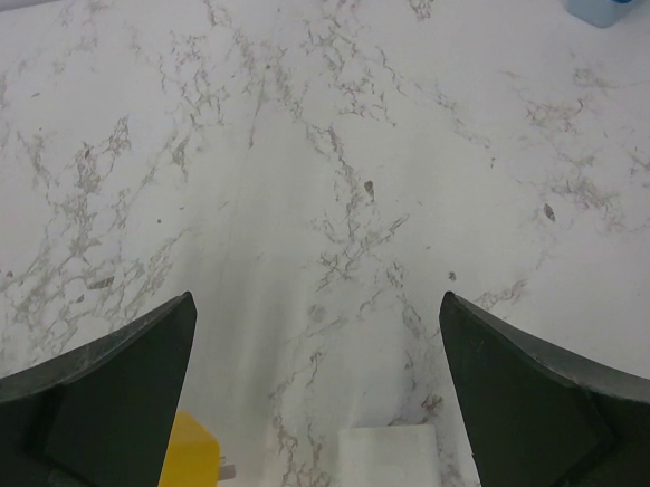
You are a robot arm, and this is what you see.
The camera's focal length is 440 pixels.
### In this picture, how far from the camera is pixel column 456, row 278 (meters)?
I'd say 0.296 meters.

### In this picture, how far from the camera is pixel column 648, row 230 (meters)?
I'd say 0.278 meters.

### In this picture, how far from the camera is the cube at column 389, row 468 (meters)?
I'd say 0.230 meters.

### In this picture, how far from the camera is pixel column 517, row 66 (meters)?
I'd say 0.357 meters.

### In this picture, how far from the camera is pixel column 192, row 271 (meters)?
I'd say 0.350 meters.

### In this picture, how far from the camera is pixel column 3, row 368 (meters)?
I'd say 0.356 meters.

